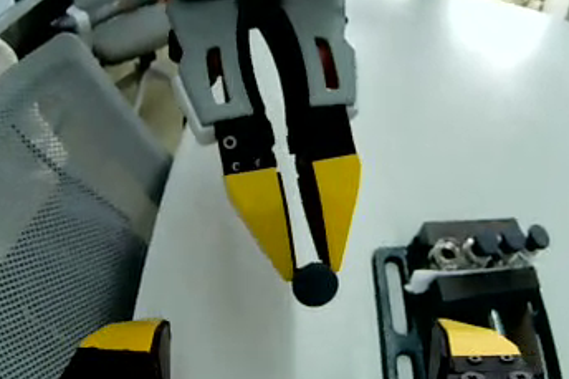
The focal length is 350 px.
1. gripper aperture needed for the stopper at (x=315, y=282)? Use cm. A rough figure will do. Just the number.
2
2. Give me the direct distance from the stopper at (x=315, y=282) to the vise at (x=472, y=293). Use cm. A rough figure will do. Just the number.
12
3. Tell me the distance from the camera to the vise at (x=472, y=293). Use cm. A rough figure will do. Just the number.
18
